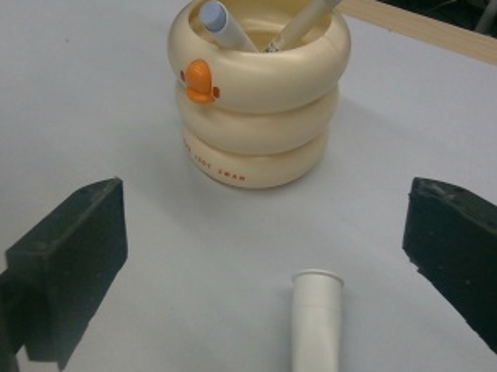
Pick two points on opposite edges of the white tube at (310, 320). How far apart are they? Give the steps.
Physical size ≈ 2.2 cm
Edges: (292, 320), (341, 320)
Size in pixels = 341 - 292 = 49 px
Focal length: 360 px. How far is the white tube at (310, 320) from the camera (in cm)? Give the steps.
Depth = focal length × physical size / size in pixels = 360 × 2.2 / 49 = 16.2 cm
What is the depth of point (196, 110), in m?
0.199
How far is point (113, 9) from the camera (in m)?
0.412
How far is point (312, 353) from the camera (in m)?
0.152
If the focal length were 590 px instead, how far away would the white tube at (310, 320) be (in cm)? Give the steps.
Depth = focal length × physical size / size in pixels = 590 × 2.2 / 49 = 26.5 cm
